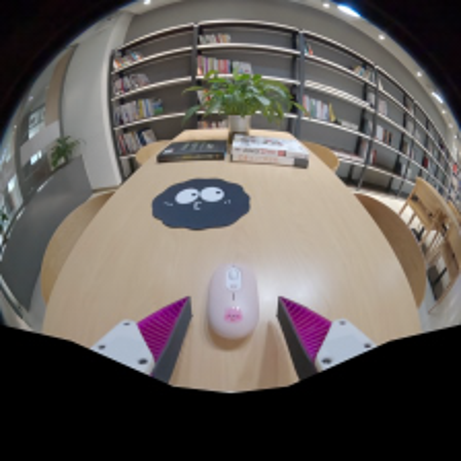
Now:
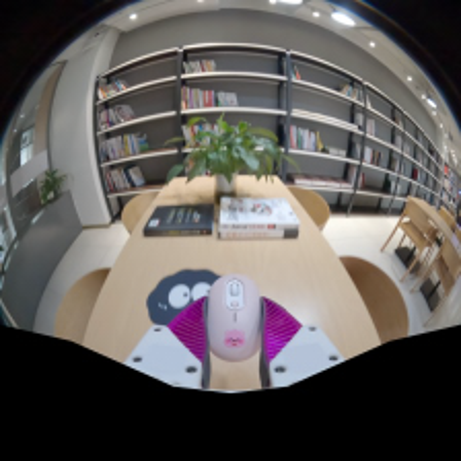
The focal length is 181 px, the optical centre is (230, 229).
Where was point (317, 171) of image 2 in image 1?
[330, 142]
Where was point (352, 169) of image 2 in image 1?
[364, 144]
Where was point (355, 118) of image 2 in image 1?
[367, 97]
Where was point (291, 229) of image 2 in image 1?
[301, 158]
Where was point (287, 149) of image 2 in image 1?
[299, 116]
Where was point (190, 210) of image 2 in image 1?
[204, 143]
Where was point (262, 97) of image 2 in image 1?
[276, 68]
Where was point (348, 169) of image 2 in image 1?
[360, 144]
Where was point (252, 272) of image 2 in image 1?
[262, 183]
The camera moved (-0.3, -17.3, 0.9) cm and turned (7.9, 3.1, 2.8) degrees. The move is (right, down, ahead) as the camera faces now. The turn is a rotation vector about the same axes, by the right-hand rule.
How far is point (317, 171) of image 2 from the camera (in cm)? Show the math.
Same point in image 1: (330, 142)
Lens distortion: too large to triangulate
Depth by eye ≈ 224.8 cm
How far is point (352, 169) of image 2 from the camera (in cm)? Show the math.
Same point in image 1: (364, 144)
Lens distortion: too large to triangulate
Depth by eye ≈ 203.9 cm
